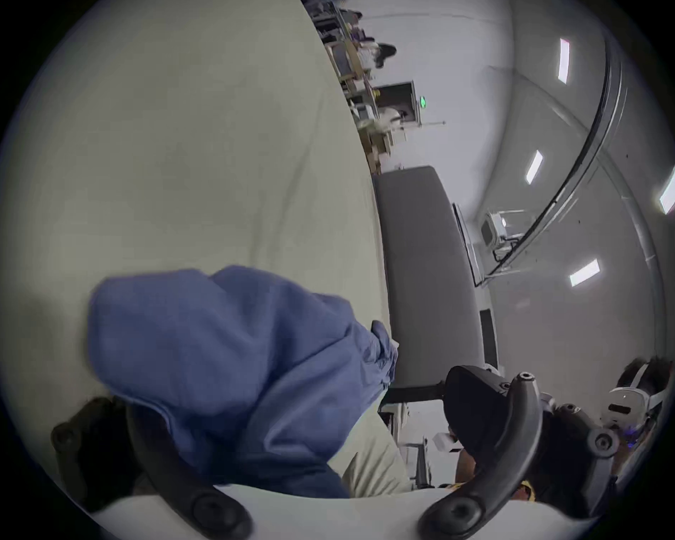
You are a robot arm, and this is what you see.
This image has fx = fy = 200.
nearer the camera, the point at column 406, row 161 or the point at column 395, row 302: The point at column 395, row 302.
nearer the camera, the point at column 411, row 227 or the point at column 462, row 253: The point at column 462, row 253.
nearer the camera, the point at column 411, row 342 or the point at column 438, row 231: The point at column 411, row 342.
